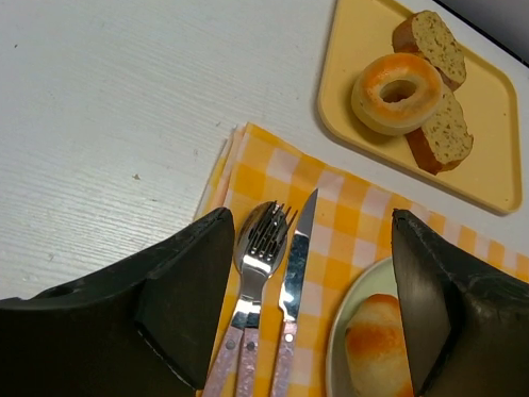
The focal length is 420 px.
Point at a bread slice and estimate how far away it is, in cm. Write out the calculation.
Location: (425, 36)
Endpoints: (402, 23), (464, 65)
Size in the image = sqrt((464 - 402)**2 + (65 - 23)**2) = 75 px
Physical size ~ 9.8 cm
Depth = focal length * physical size / size in the image = 420 * 9.8 / 75 = 54.9 cm
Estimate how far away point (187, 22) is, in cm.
37.6
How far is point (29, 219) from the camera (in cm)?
26.8
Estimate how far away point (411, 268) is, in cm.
11.3
